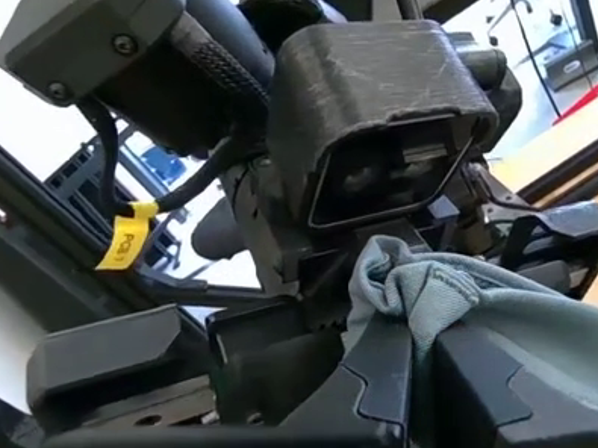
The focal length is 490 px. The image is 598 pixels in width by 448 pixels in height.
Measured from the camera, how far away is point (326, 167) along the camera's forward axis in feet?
0.385

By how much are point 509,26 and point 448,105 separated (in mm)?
3313

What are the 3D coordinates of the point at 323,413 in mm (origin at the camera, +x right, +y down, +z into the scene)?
(3, 23, 60)

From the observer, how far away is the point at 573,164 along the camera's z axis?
2.065ft

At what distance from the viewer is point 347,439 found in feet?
0.111

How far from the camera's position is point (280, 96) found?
13.1cm

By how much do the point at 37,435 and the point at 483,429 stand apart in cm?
73.1

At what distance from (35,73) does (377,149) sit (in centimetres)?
11.5

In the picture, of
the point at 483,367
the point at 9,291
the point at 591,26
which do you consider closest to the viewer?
the point at 483,367

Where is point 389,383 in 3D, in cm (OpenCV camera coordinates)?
(1.3, 2.2, 6.7)

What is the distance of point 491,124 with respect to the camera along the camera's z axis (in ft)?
0.402

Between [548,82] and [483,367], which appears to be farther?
[548,82]

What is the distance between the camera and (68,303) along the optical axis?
259.6 cm

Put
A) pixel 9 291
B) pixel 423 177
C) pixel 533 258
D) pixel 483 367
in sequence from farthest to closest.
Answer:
1. pixel 9 291
2. pixel 533 258
3. pixel 423 177
4. pixel 483 367

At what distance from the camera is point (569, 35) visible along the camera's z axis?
2.444m

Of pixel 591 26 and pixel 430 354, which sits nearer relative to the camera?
pixel 430 354

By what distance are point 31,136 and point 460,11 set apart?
2391mm

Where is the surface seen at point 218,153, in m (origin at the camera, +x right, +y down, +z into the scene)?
(-0.030, -0.027, 0.198)

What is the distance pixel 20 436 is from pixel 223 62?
2.110 ft

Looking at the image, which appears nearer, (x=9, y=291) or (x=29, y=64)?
(x=29, y=64)

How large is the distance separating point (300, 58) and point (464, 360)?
8.3 cm

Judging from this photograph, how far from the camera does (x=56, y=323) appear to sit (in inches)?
106.89

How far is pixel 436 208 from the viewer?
0.511ft
